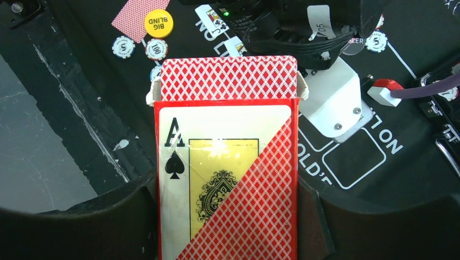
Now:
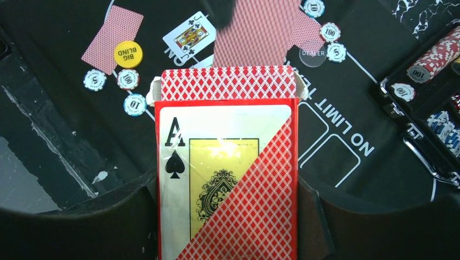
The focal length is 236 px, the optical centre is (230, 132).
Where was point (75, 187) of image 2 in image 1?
[96, 152]
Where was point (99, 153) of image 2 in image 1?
[122, 121]
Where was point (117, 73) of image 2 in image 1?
[146, 42]
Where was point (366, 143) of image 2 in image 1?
[395, 140]
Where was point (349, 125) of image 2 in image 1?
[378, 120]
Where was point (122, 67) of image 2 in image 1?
[152, 37]
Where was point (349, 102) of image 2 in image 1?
hidden
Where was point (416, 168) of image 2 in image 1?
[445, 172]
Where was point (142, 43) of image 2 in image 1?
[174, 13]
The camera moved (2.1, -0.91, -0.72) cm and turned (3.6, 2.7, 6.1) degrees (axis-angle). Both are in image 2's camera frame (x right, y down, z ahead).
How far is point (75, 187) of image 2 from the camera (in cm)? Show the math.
Match in image 1: (96, 152)
Lens distortion: small
Corrected for the turn = (96, 152) rotated by (-3.6, -2.7, -6.1) degrees = (83, 183)
Disparity in x = 83 - 75 = 8 px, too small to triangulate
Estimated depth: about 39.2 cm
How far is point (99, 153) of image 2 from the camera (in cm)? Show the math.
Match in image 1: (122, 121)
Lens distortion: small
Corrected for the turn = (122, 121) rotated by (-3.6, -2.7, -6.1) degrees = (108, 148)
Disparity in x = 108 - 99 = 9 px, too small to triangulate
Estimated depth: about 40.1 cm
